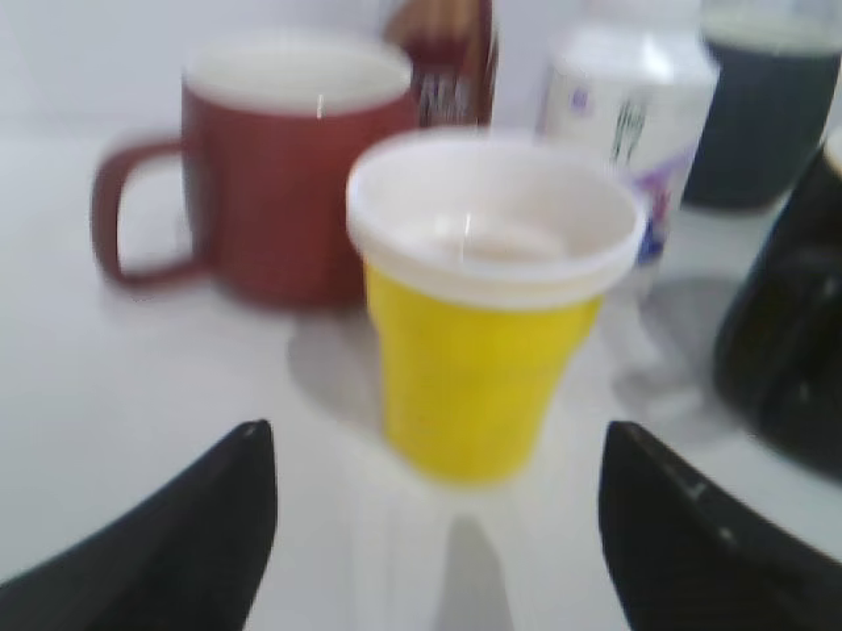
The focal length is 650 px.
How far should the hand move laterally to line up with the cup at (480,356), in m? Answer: 0.011 meters right, approximately.
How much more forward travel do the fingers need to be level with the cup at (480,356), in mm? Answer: The cup at (480,356) is 30 millimeters ahead.
